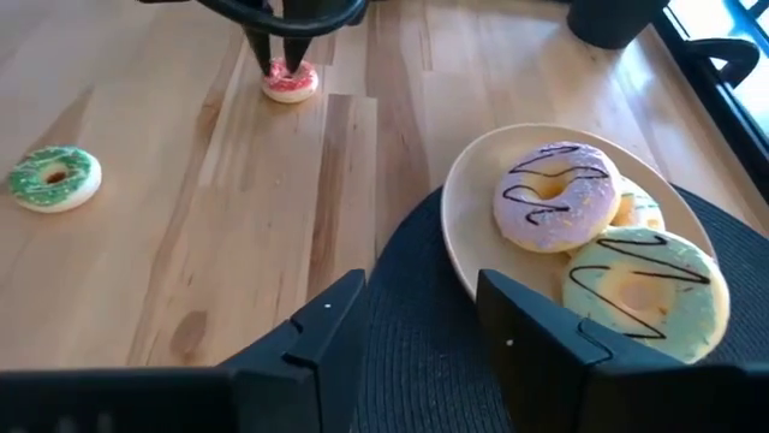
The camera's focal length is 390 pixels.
In which direction, rightward or leftward from the camera, would a sideways sweep of the pink mini donut at [286, 88] bring it into contact with the green mini donut at [54, 179]?
1) leftward
2) rightward
Answer: 1
To move the view from the pink mini donut at [286, 88] over to the green mini donut at [54, 179], should the frame pan right or left?
1) left
2) right
Answer: 1
